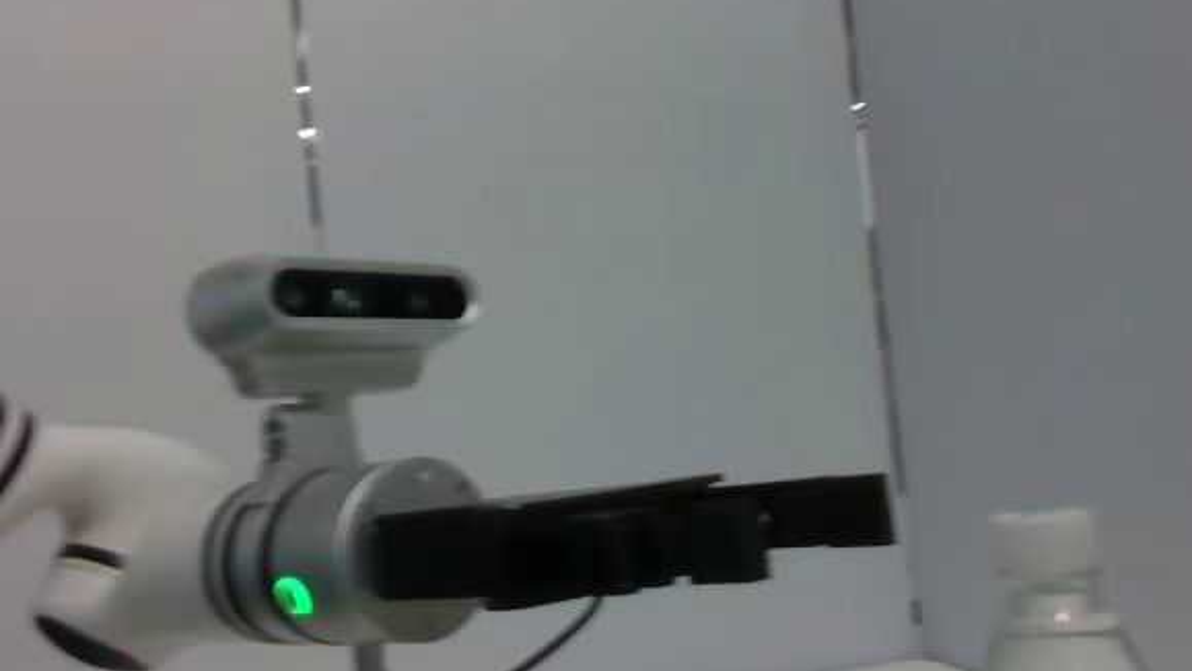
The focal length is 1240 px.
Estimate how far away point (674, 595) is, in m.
0.865
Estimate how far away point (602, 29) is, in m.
0.880
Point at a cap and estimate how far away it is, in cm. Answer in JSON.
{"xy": [1040, 542], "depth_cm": 38.7}
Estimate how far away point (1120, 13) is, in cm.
68.1
